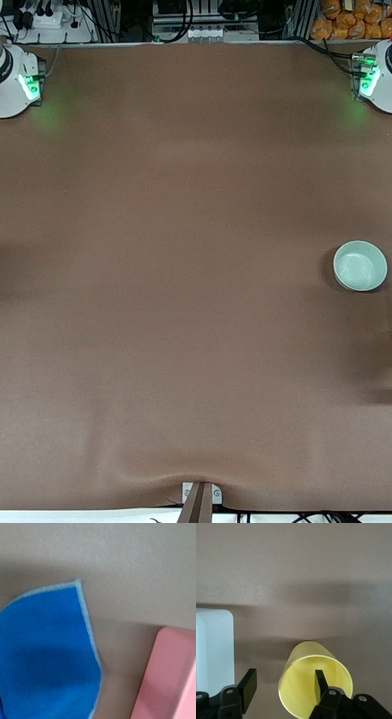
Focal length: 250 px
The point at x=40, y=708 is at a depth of 232 millimetres.
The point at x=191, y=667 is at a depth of 199 millimetres.
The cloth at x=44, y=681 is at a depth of 248 millimetres.
